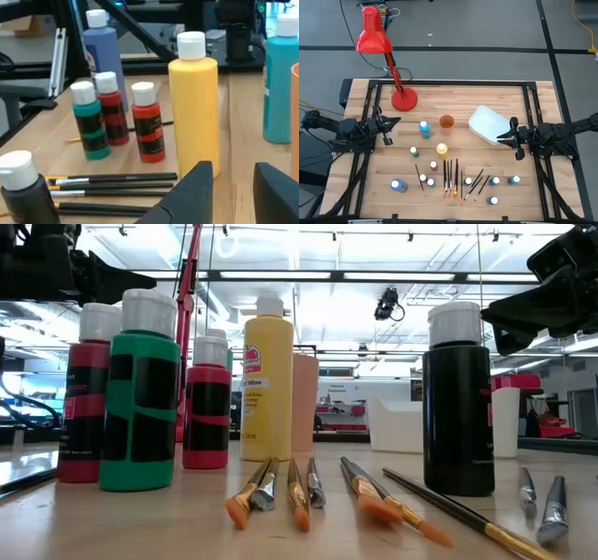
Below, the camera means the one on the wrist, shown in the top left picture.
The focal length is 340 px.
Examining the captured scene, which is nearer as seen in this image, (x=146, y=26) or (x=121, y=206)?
(x=121, y=206)

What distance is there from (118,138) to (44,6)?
0.600 meters

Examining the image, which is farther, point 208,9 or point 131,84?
point 208,9

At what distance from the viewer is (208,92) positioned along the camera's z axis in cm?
33.2

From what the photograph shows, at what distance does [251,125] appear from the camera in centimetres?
48.9

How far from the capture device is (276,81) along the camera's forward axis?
0.397 metres

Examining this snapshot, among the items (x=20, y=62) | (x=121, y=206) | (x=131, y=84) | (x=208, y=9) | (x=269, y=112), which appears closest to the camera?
(x=121, y=206)

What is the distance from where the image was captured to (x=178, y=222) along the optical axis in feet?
0.215

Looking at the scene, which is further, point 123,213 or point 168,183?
point 168,183

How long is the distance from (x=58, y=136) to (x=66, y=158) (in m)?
0.073

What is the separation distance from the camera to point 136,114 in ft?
1.338

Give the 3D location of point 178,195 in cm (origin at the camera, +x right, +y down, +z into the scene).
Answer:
(0.7, 2.0, 7.9)

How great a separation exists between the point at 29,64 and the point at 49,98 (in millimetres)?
210

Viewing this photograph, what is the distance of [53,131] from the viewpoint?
0.554m

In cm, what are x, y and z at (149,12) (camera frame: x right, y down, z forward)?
(0.7, -36.9, 129.8)

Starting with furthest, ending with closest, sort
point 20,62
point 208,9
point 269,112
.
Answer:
point 208,9 > point 20,62 > point 269,112

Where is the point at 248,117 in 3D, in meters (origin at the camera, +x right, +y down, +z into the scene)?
(0.155, 0.008, 0.516)

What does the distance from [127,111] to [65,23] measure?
0.896 ft

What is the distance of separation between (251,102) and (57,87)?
1.265 feet

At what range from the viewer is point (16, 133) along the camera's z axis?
0.563 m

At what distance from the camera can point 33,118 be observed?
61.2 cm

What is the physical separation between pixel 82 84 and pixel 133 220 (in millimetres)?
183

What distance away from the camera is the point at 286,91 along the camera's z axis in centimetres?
39.6
